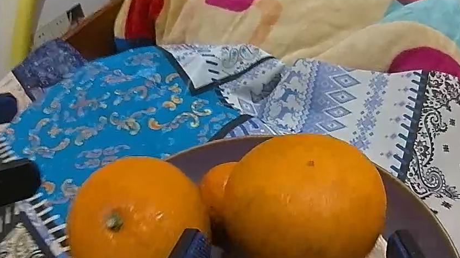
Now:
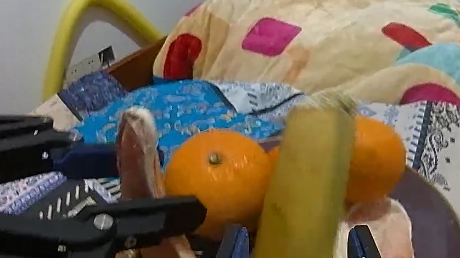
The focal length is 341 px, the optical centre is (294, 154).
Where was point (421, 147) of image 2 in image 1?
[414, 132]
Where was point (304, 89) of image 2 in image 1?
[275, 51]
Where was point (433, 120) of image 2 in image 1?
[430, 96]
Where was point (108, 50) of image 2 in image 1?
[77, 8]
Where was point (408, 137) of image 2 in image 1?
[398, 117]
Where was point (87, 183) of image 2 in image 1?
[17, 202]
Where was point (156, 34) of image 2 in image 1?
out of view
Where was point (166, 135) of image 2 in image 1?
[100, 132]
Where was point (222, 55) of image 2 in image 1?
[184, 10]
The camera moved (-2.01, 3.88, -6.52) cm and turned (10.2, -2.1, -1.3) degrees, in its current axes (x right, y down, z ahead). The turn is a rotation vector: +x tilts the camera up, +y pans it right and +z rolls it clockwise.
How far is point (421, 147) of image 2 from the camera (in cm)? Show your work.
Match in image 1: (414, 132)
Lens distortion: too large to triangulate
Depth ~ 33.2 cm
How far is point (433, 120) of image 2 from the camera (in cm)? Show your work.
Match in image 1: (430, 96)
Lens distortion: too large to triangulate
Depth ~ 34.8 cm
